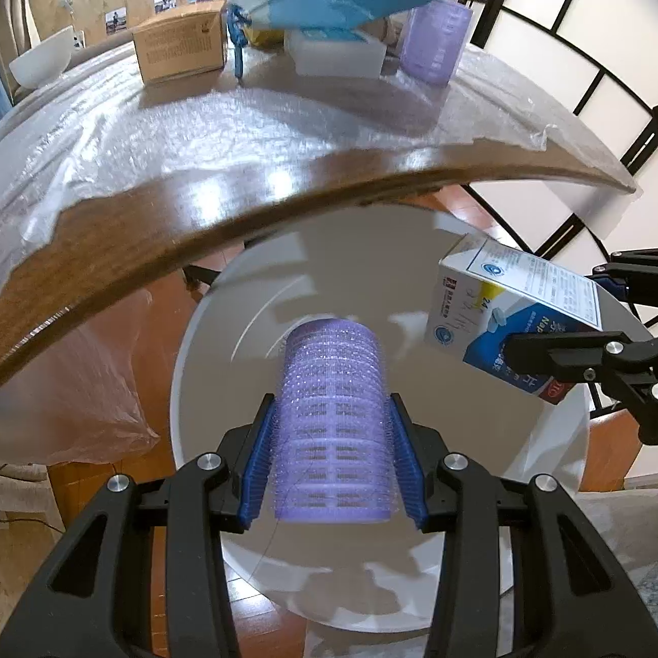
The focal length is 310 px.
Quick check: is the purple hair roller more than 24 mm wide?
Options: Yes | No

Yes

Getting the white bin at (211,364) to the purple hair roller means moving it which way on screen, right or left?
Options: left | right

right

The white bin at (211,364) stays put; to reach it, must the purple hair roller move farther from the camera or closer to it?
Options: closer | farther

farther

